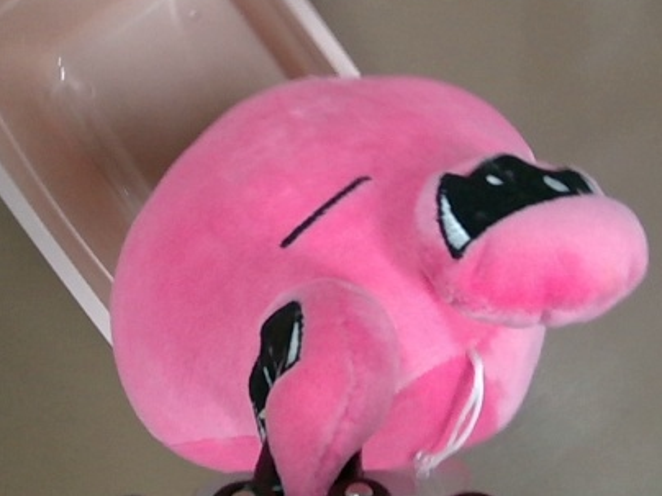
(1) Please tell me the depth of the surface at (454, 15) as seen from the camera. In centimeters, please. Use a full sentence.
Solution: The range from the camera to the surface at (454, 15) is 55 centimeters.
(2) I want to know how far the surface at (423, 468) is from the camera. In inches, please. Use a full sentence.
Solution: Along the camera's viewing axis, the surface at (423, 468) is 7 inches out.
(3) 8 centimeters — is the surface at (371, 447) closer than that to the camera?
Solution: Nope
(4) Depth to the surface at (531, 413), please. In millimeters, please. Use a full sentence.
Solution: The estimated depth of the surface at (531, 413) from the camera is 572 millimeters.
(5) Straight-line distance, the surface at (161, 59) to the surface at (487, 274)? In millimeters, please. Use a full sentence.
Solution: A straight line from the surface at (161, 59) to the surface at (487, 274) would be 468 millimeters long.
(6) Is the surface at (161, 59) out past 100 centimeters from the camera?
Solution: Nope
